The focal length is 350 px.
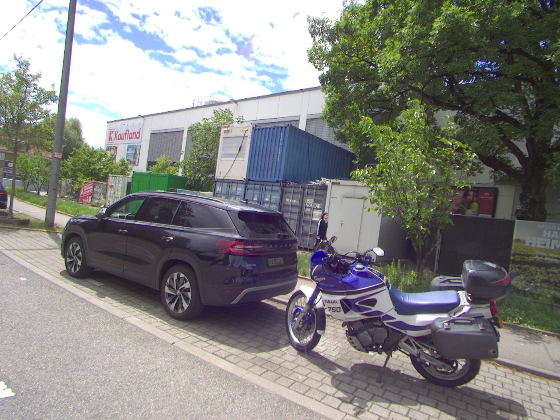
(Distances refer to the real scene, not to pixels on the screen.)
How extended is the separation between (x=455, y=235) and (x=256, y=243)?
8177mm

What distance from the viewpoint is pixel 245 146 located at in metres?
17.5

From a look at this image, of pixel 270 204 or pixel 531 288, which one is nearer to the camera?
pixel 531 288

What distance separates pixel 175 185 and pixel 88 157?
2251cm

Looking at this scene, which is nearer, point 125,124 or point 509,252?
point 509,252

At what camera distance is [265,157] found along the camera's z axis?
652 inches

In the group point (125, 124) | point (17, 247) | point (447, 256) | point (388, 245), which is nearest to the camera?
point (17, 247)

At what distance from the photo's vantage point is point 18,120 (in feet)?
42.3

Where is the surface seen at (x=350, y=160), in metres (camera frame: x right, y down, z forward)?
(4.05, -2.72, 19.93)

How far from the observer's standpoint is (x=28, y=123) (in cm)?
1346

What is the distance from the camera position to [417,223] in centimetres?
757

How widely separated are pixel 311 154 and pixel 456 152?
35.4 feet

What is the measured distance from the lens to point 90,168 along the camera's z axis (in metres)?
38.9

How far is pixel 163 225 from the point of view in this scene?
512 cm

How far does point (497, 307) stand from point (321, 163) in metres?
15.0

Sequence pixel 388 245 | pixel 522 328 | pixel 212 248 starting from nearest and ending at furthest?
pixel 212 248
pixel 522 328
pixel 388 245

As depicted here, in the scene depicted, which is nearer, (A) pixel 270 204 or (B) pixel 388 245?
(B) pixel 388 245

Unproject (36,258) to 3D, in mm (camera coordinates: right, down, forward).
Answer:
(-5298, 1014, 7377)

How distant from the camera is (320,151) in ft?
57.8

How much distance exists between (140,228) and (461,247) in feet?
30.1

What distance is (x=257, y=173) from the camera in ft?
55.4

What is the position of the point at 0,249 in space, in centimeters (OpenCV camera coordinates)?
(-644, 87, 779)

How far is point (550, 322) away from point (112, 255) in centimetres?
766
